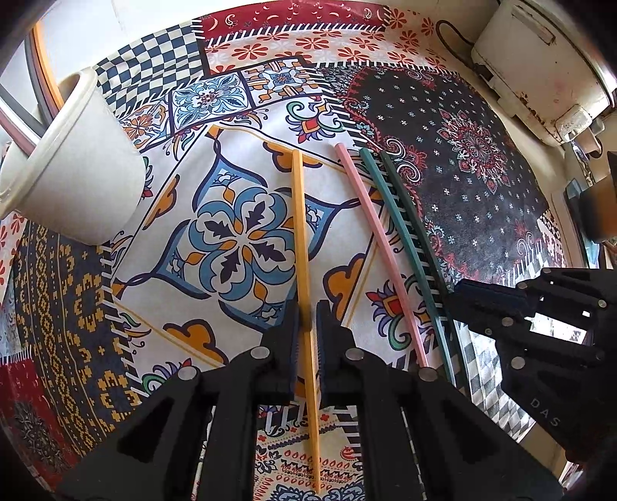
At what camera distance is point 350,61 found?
0.195 m

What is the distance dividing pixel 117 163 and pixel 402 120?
219 mm

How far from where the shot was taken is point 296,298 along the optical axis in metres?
0.129

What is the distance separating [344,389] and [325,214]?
0.102 m

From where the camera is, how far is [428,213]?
0.154 metres

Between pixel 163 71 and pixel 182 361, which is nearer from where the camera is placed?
pixel 182 361

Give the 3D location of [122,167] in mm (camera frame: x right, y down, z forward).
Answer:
(-114, -50, 105)

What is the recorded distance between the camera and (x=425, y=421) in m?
0.049

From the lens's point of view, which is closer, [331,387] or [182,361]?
[331,387]

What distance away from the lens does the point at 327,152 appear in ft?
0.513

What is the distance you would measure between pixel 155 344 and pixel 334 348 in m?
0.108

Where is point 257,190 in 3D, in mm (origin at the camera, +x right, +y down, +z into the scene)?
(-32, -36, 144)

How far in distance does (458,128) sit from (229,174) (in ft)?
0.740

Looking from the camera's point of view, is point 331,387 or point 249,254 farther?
point 249,254

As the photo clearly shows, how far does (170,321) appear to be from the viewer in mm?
117

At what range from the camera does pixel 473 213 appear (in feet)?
0.527

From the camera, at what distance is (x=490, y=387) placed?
124 mm

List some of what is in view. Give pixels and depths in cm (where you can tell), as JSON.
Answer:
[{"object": "pink chopstick", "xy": [381, 241], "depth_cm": 13.9}, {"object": "yellow chopstick", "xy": [303, 239], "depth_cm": 13.6}, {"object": "worn white appliance", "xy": [540, 66]}, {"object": "teal chopstick", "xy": [407, 242], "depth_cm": 14.0}]
